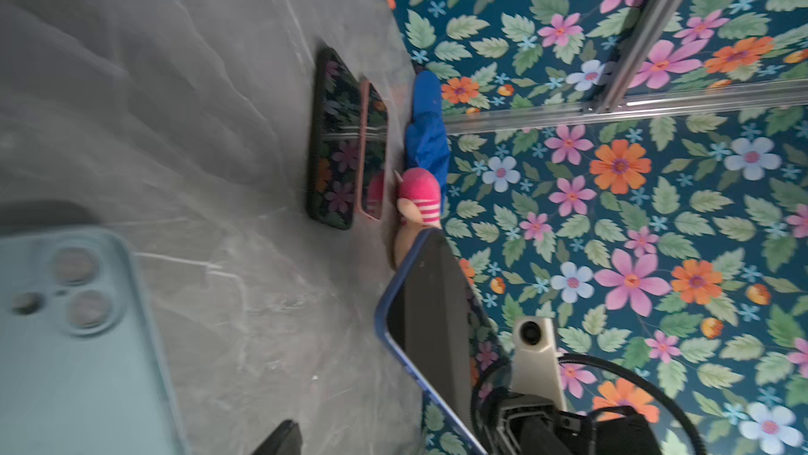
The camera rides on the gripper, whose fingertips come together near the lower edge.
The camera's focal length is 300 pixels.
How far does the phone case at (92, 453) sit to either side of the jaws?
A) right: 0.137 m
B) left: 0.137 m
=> B
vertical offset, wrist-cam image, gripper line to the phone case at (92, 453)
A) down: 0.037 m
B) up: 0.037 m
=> A
